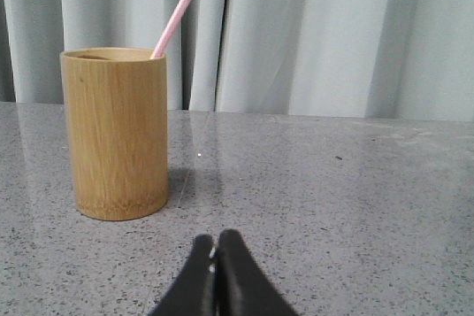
the straight chopstick at <186, 2> depth along approach from the gripper tips:
27.0 centimetres
axial distance tip to the tall tan bamboo cup at <116, 134>:
20.8 centimetres
the straight chopstick at <186, 2> L-R distance from jaws:
left by 2.8 centimetres
the tall tan bamboo cup at <116, 134> side-to-side offset from the jaws:
left by 7.8 centimetres
